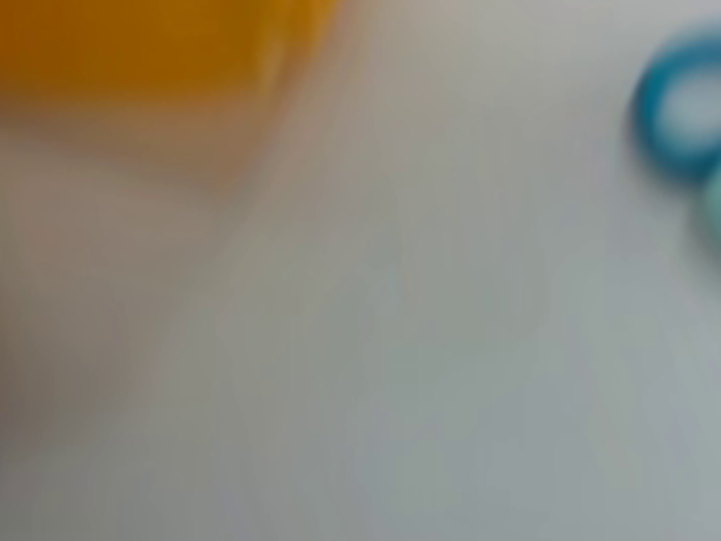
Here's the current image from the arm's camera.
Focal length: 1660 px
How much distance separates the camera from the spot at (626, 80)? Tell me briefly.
The depth is 31.0 centimeters.
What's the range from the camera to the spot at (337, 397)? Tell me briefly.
27.2 centimeters or so.
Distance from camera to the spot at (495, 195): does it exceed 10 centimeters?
yes
